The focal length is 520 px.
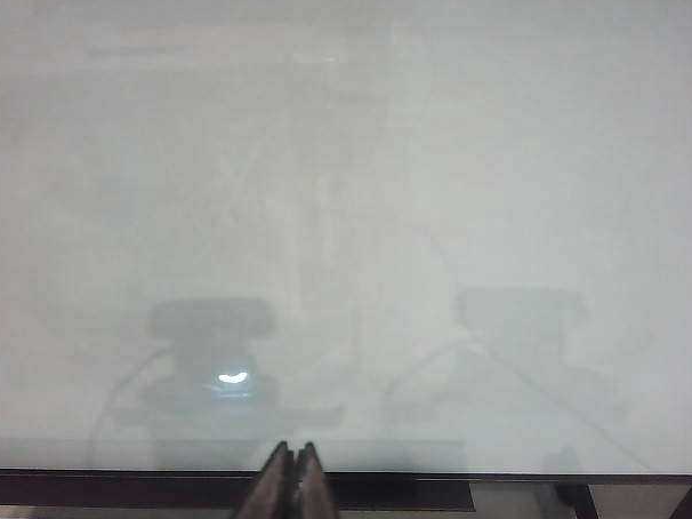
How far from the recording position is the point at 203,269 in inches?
13.85

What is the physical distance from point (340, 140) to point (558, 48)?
0.124 meters

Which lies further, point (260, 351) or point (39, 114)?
point (260, 351)

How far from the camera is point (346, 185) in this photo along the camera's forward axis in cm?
31.1

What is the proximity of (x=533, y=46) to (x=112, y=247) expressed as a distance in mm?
280

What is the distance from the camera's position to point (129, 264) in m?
0.349

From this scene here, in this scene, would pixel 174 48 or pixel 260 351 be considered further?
pixel 260 351

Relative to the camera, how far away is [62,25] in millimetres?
263

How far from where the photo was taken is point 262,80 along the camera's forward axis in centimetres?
27.9

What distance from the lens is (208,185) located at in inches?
12.26

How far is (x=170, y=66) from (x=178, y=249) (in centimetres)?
11.7

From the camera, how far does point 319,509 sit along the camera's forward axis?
82 millimetres

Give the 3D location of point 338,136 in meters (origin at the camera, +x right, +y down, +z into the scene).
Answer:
(-0.004, -0.069, 0.294)

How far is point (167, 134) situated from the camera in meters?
0.292

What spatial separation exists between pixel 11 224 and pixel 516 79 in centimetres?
31.6

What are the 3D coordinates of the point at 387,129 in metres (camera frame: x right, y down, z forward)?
(0.023, -0.073, 0.293)

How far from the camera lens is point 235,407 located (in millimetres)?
421

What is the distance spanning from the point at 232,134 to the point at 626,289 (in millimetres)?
281

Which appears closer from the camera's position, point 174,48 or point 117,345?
point 174,48

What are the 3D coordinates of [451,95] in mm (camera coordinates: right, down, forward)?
(58, -90, 286)

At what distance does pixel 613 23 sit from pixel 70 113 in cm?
29.3
